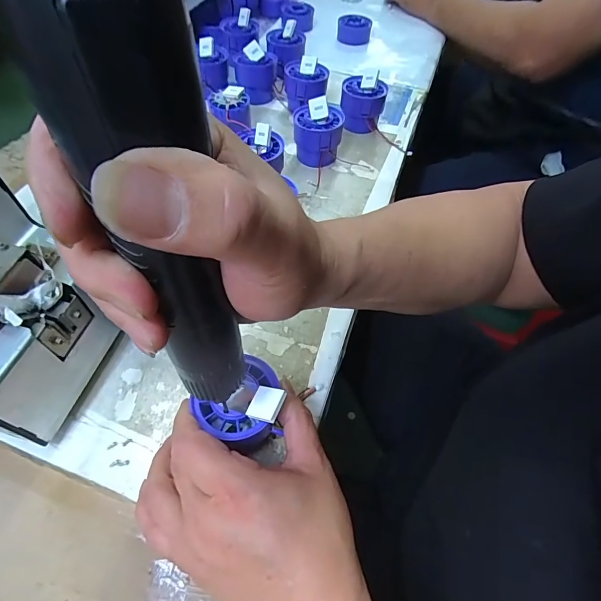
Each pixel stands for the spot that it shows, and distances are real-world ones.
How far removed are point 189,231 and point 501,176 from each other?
74.0 cm

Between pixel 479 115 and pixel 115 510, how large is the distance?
89.7 centimetres

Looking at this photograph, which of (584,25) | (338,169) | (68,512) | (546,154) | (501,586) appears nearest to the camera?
(501,586)

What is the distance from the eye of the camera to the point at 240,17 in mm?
538

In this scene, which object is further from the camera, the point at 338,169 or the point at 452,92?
the point at 452,92

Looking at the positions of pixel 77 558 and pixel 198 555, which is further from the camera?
pixel 77 558

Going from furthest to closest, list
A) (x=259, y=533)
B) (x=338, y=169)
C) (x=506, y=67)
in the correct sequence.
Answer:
1. (x=506, y=67)
2. (x=338, y=169)
3. (x=259, y=533)

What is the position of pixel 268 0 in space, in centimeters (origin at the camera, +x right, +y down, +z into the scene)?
(-5.5, -52.6, 66.2)

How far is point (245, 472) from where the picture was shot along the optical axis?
0.658ft

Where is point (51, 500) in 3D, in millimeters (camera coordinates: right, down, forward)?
(-159, 128, 242)

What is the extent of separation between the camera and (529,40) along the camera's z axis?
526 millimetres

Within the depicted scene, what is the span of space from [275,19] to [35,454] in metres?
0.755

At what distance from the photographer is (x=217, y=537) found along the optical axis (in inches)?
7.59

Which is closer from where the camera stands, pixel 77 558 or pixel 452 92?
pixel 77 558

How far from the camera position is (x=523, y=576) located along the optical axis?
0.208 m

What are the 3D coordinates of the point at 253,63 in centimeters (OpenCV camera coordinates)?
(-6.0, -30.0, 47.9)

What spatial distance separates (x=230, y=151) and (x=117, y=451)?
22.9 cm

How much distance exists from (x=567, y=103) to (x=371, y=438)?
0.604 metres

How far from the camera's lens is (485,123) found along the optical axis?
2.522ft

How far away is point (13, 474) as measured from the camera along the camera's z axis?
0.819ft

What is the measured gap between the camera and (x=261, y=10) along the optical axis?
2.212 feet

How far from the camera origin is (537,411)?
0.230m

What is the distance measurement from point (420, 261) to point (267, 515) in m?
0.164
